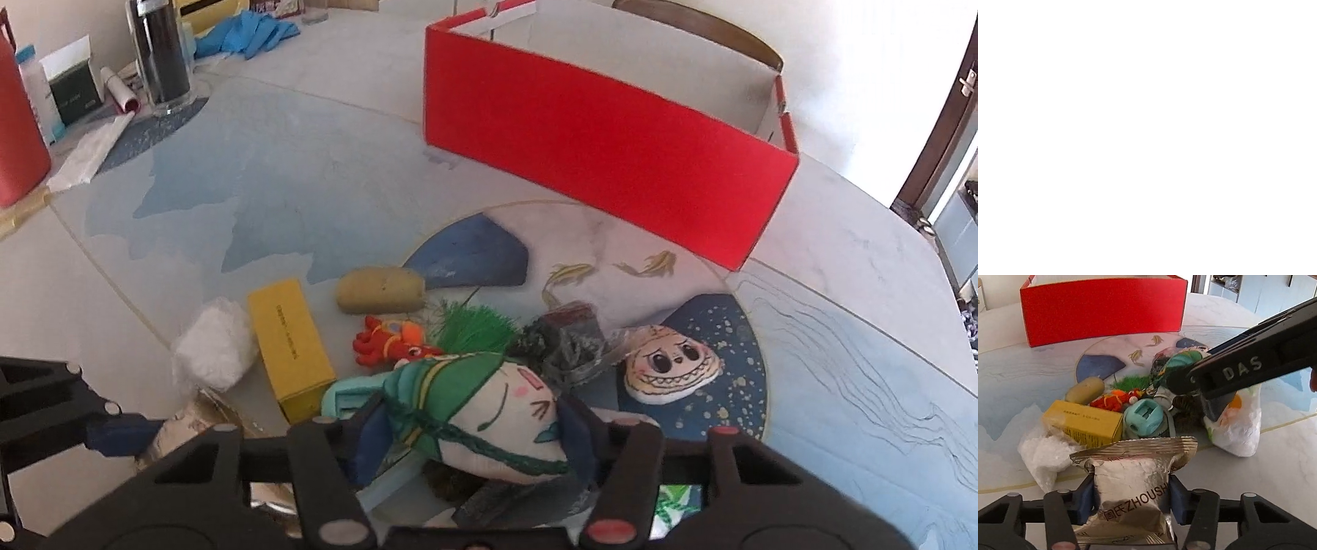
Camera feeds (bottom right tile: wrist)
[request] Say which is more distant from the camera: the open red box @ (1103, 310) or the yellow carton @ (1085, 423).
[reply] The open red box
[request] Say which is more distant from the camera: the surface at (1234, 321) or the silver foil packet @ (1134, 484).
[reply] The surface at (1234, 321)
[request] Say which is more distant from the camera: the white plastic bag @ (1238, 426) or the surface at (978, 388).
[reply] The surface at (978, 388)
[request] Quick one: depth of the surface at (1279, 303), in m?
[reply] About 1.922 m
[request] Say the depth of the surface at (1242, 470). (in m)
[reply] About 0.209 m
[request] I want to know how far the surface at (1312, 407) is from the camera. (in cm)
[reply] About 30.3 cm
